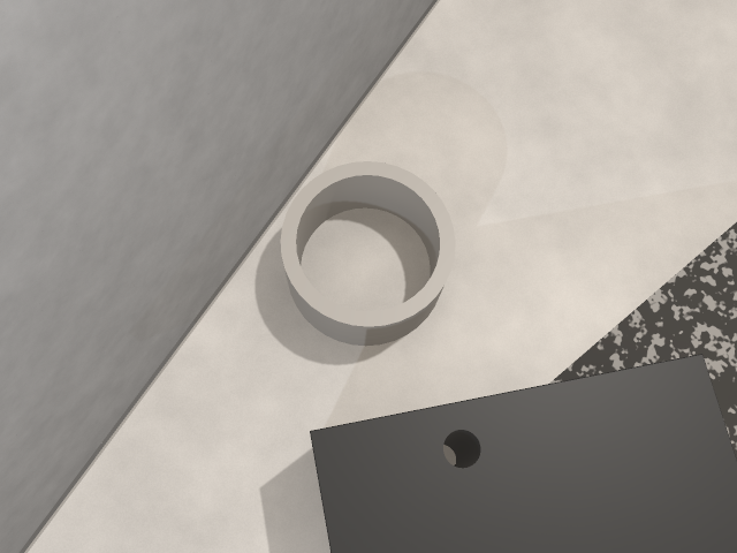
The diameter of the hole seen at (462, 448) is 17 millimetres.
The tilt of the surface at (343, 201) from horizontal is 90 degrees.
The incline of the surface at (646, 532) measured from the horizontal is 0 degrees.
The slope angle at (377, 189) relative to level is 90 degrees.
